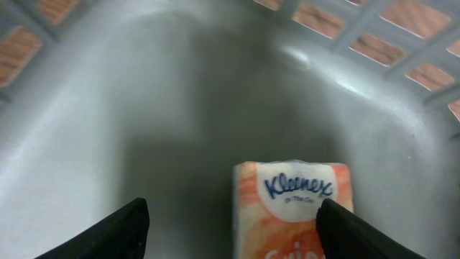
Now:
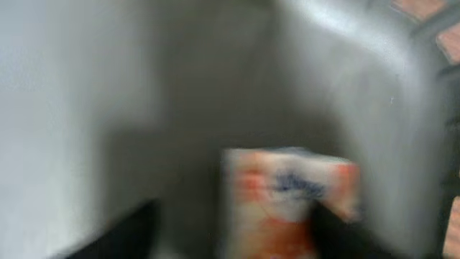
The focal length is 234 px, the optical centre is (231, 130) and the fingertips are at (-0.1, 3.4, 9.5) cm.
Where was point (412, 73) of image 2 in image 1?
[427, 134]
